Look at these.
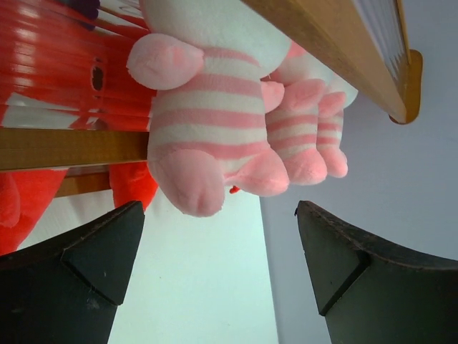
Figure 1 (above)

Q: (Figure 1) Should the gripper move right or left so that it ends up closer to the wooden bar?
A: Right.
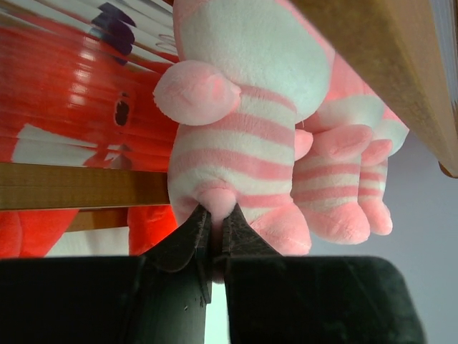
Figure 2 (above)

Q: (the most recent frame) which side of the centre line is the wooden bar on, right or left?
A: Left.
